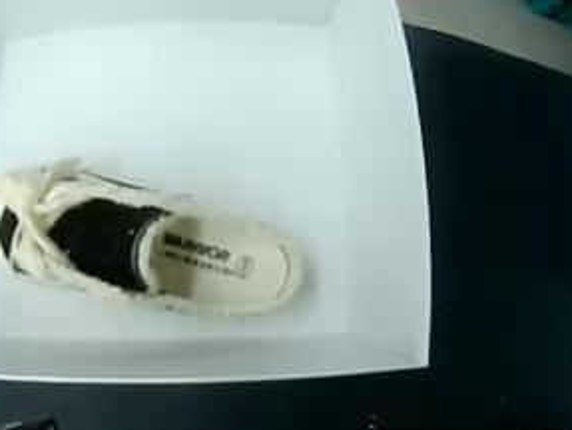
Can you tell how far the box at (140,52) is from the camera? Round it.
~35 cm
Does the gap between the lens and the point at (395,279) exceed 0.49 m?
no
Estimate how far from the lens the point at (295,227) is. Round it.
~35 cm
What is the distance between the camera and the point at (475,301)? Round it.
~38 cm
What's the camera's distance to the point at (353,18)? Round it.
~31 cm
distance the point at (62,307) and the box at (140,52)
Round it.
~24 cm
